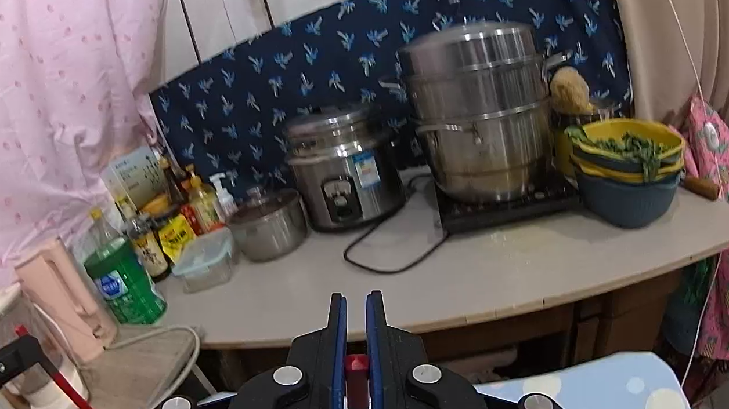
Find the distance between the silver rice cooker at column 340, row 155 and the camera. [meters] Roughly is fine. About 0.73 m.
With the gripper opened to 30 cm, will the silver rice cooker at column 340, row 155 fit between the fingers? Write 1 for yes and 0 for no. 1
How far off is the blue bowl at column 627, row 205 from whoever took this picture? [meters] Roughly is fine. I'd estimate 0.48 m.
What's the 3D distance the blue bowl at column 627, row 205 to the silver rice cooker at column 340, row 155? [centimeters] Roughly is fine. Straight line: 56 cm.
